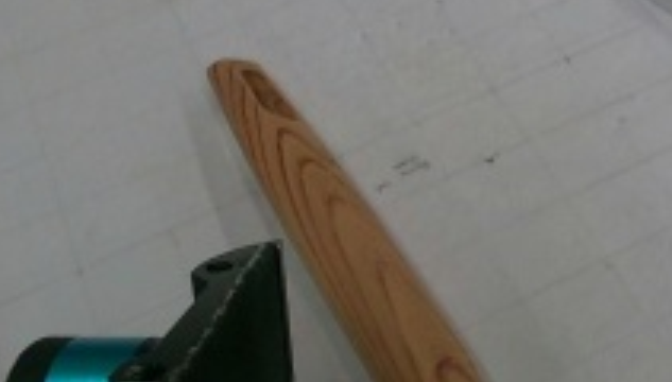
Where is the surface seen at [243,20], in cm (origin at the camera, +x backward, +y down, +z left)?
(-22.0, -5.1, 2.6)

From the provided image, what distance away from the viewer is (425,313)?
0.140 m

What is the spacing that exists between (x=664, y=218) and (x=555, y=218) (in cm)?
2.7

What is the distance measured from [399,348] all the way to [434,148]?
67mm

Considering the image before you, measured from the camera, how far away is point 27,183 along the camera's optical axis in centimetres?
20.1

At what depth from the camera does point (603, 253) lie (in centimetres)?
16.2

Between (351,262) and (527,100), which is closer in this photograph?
(351,262)

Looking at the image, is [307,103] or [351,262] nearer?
[351,262]

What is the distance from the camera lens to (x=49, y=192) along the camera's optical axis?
0.650 ft

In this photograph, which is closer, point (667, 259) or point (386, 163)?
point (667, 259)

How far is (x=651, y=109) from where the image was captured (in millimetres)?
181

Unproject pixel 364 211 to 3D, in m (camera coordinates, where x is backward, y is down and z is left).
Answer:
(-0.158, 0.005, -0.007)

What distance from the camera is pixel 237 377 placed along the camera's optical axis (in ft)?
0.278

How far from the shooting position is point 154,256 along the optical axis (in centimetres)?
18.3

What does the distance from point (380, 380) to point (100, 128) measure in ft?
0.379

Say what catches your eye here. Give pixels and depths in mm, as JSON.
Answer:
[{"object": "whisk", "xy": [380, 284], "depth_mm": 144}]

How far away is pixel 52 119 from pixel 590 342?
0.160 metres

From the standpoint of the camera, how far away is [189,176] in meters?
0.194
